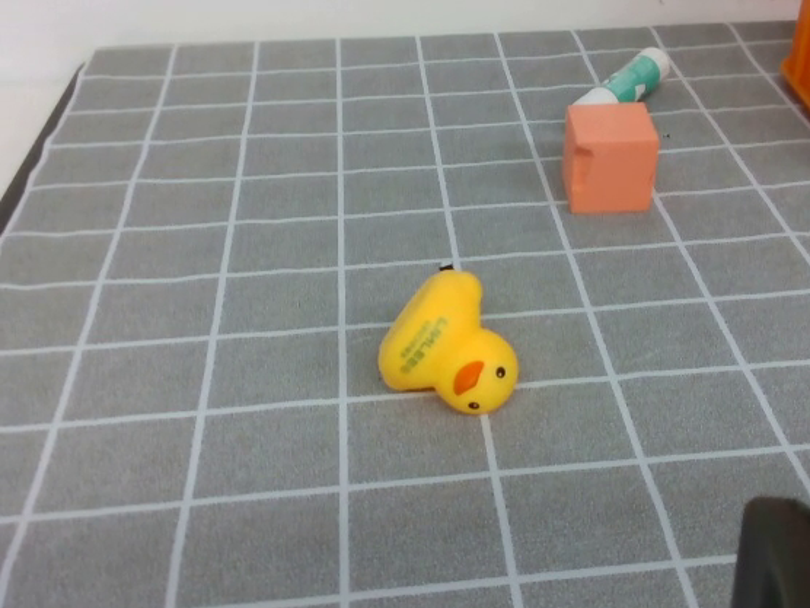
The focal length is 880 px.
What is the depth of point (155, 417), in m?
0.310
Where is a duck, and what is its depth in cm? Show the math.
Pixel: (439, 347)
Endpoints: (397, 319), (515, 359)
Size in the image = sqrt((515 - 397)^2 + (359 - 319)^2) = 125 px
True size ≈ 4.3 cm
Depth = focal length * true size / size in the image = 880 * 4.3 / 125 = 30.3 cm
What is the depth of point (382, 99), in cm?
50.1
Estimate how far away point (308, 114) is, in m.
0.487
